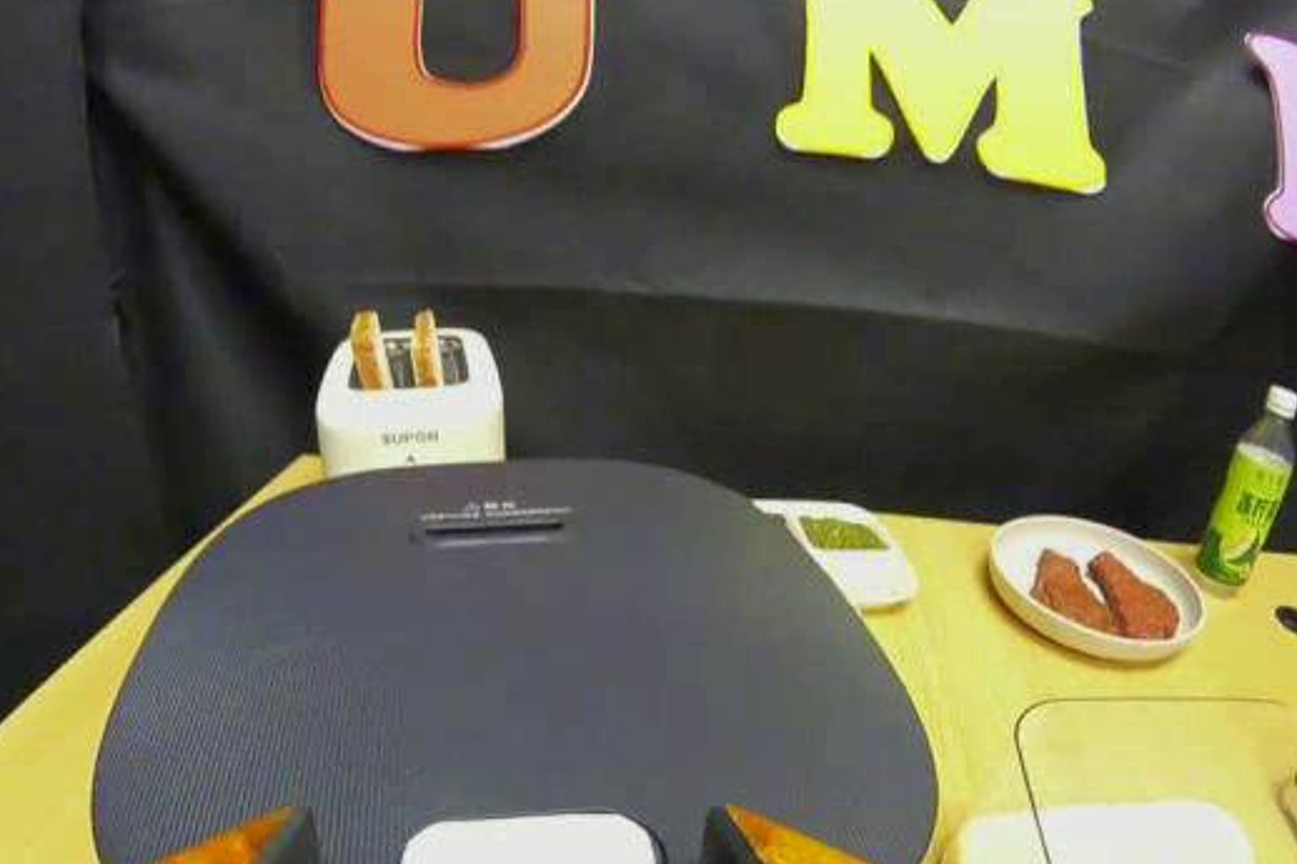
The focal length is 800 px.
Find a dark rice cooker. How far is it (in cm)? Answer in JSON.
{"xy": [499, 679], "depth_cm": 18.2}
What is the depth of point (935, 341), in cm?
68.6
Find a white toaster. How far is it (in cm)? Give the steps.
Pixel: (409, 401)
Opposite edges: (315, 407), (502, 387)
Span in pixels = √((502 − 315)² + (407 − 387)²) = 188 px
True span ≈ 12.0 cm
Depth = focal length × true span / span in pixels = 800 × 12.0 / 188 = 51.1 cm
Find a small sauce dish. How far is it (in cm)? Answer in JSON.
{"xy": [840, 539], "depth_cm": 61.7}
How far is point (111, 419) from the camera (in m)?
0.784
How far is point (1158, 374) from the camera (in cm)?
64.2
